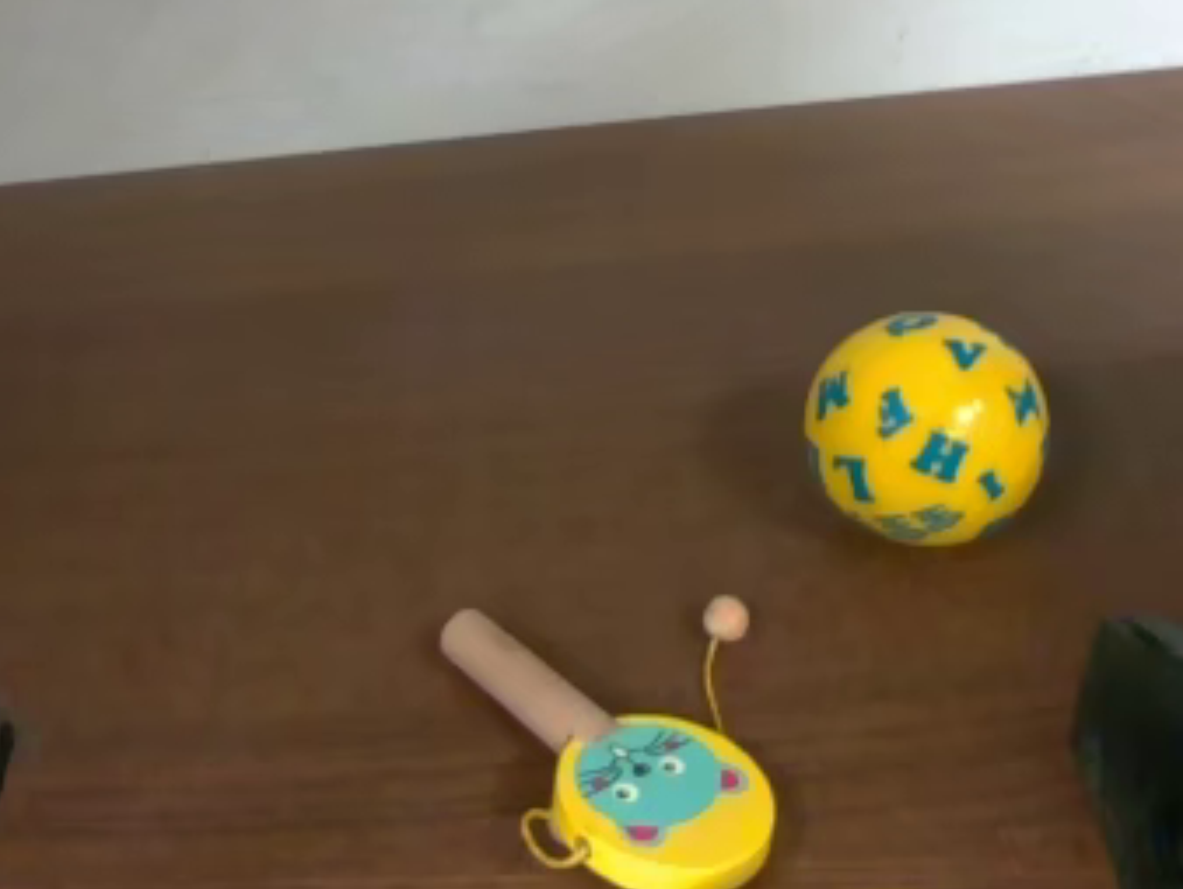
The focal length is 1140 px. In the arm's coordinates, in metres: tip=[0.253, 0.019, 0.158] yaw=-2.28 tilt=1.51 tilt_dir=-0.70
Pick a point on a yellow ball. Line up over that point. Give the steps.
Yellow ball: pixel (922, 418)
Spot straight below the gripper: below the picture
Error right in the picture ≈ 0.089 m
Error up in the picture ≈ 0.187 m
Picture right, in the arm's axes = (cos(yaw), sin(yaw)) = (cos(-2.28), sin(-2.28)) = (-0.651, -0.759)
Picture up, in the arm's axes = (-sin(yaw), cos(yaw)) = (0.759, -0.651)
Move = error right × picture right + error up × picture up = 0.089 × (-0.651, -0.759) + 0.187 × (0.759, -0.651) = (0.084, -0.189) m
Target = tip + move = (0.253, 0.019) + (0.084, -0.189) = (0.337, -0.170) m
Length of the move = √(0.084² + (-0.189)²) = 0.207 m
Lined up to begin with (within 0.02 m)? 0.207 ≥ 0.02, so no
